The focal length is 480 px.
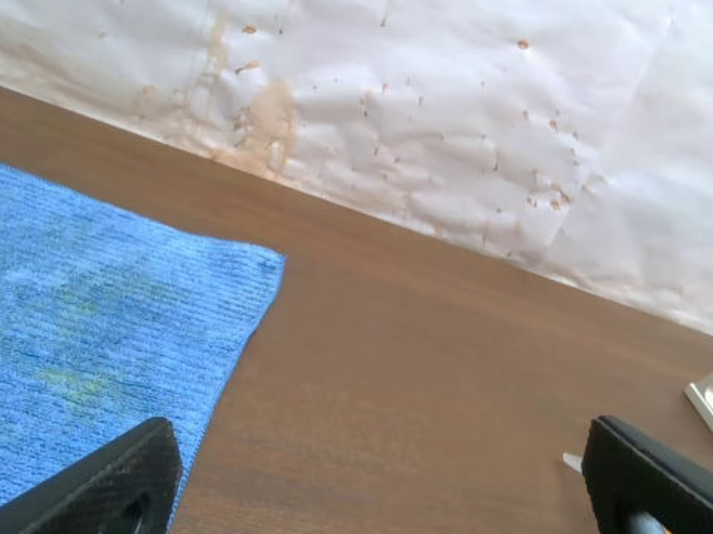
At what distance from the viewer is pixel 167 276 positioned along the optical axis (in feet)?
1.26

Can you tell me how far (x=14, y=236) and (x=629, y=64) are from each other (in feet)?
2.01

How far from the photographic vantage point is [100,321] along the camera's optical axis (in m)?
0.32

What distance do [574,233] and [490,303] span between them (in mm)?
178

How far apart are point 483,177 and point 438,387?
30.5 cm

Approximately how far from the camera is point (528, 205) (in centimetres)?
60.0

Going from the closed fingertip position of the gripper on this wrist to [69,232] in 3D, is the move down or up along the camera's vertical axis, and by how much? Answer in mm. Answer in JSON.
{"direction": "up", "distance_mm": 64}

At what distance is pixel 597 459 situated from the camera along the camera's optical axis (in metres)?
0.09

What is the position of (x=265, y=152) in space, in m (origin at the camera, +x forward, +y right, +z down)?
(0.594, -0.111, -0.141)

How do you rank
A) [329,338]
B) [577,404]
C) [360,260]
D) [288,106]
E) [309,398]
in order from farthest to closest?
[288,106] → [360,260] → [577,404] → [329,338] → [309,398]

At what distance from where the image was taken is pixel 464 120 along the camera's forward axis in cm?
56.0

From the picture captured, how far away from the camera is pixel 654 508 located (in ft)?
0.22

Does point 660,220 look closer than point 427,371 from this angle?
No

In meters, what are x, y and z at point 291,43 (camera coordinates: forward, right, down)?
(0.539, -0.072, -0.250)

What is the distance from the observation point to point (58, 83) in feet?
1.90

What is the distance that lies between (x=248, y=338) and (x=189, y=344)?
43 millimetres

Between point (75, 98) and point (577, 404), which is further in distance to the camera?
point (75, 98)

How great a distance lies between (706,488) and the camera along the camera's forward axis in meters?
0.06

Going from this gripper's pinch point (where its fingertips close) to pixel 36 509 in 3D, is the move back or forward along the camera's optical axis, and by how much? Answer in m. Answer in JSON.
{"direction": "back", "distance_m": 0.030}

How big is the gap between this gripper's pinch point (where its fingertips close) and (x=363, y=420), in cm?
24.2

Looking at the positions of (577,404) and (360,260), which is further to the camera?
(360,260)

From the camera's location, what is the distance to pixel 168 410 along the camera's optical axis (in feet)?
0.93

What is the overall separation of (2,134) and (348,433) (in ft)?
1.49

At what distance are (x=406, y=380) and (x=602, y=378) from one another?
231 millimetres

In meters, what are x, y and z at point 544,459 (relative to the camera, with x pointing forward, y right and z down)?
(0.355, 0.141, 0.144)

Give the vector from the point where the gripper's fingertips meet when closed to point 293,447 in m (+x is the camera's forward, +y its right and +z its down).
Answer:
(0.197, -0.041, 0.074)

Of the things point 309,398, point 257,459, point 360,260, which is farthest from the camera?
point 360,260
